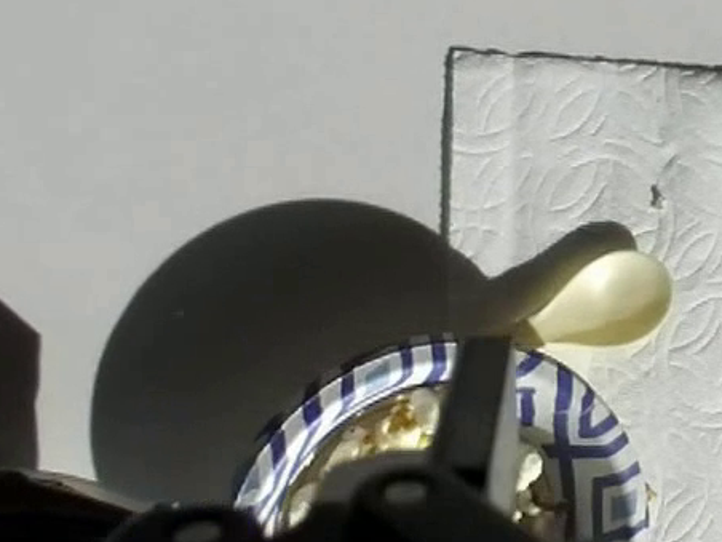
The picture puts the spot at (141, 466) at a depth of 16.2 inches.
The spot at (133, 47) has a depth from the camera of 15.6 inches.
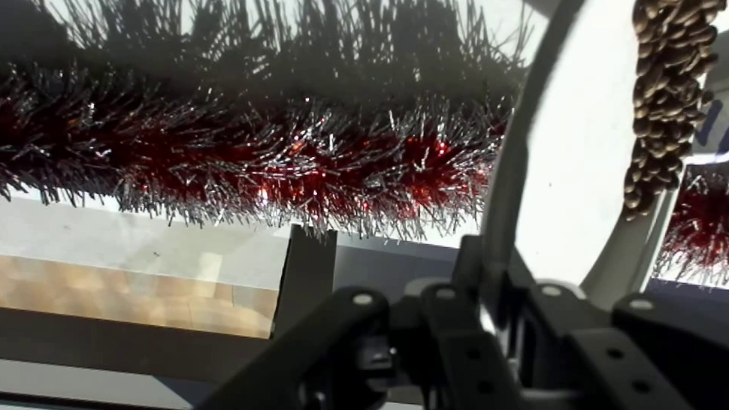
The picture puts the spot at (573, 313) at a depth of 4.6 inches.
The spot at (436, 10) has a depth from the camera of 11.9 inches.
